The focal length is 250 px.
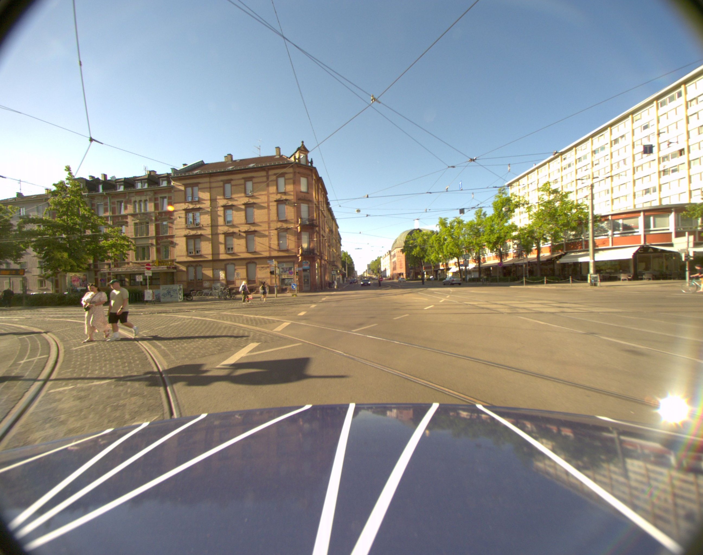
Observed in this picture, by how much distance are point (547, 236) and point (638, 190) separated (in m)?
42.3

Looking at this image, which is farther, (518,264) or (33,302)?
(518,264)

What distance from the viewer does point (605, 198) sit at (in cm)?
6263

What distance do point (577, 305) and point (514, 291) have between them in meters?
5.21

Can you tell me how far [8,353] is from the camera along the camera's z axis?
6.18 meters

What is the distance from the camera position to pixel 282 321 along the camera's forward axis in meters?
9.79

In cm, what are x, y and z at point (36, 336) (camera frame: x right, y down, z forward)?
(-1061, 187, 827)

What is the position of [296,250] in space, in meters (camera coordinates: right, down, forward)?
(-7.27, -3.84, 31.79)

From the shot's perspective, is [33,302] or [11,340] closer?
[11,340]

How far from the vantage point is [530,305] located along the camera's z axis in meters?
8.00

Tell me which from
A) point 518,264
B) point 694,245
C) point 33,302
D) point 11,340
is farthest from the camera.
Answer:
point 518,264

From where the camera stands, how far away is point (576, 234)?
31.8m

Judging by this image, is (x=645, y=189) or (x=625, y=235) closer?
(x=625, y=235)

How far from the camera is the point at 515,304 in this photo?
26.5ft

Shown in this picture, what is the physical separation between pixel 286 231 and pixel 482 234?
39154 mm

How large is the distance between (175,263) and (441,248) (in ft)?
194

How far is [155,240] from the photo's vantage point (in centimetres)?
3504

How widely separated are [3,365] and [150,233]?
123ft

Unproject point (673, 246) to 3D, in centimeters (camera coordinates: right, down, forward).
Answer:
(3224, -343, 2484)

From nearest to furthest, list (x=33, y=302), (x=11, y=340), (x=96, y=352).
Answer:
(x=96, y=352)
(x=11, y=340)
(x=33, y=302)

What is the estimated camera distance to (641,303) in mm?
7879

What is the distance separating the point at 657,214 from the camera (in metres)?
26.8

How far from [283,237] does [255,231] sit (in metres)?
3.89
